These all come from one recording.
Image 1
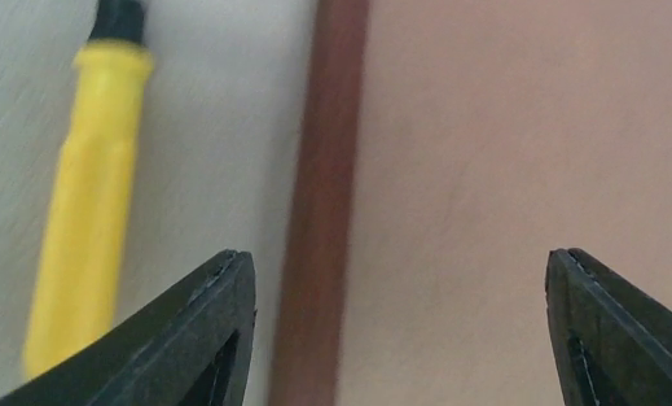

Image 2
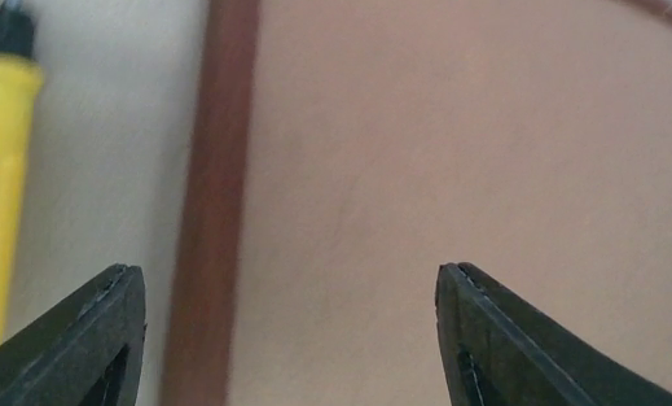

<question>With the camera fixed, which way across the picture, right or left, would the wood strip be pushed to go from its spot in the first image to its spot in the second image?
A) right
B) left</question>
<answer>B</answer>
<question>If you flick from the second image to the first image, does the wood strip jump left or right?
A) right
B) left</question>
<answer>A</answer>
